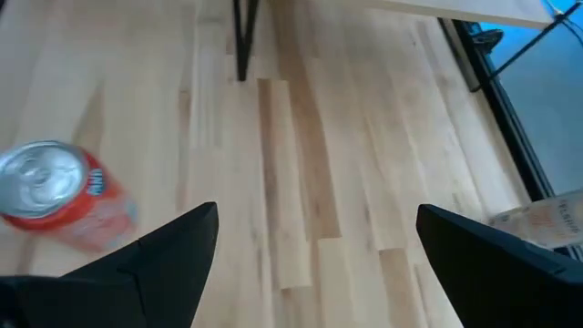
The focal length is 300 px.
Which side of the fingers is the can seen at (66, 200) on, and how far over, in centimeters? My estimate is 16.1 centimeters left.
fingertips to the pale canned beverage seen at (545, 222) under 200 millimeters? Nope
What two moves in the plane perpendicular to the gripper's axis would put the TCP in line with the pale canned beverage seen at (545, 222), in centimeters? Move the gripper 27.6 centimeters right and 12.7 centimeters down.
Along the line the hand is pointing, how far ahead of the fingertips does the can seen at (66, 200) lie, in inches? The can seen at (66, 200) is 2.9 inches ahead.
